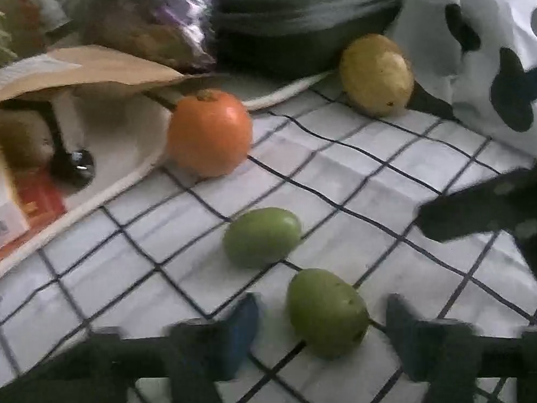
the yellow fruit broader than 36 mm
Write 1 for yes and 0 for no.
1
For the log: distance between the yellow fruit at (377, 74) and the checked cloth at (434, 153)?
About 67 mm.
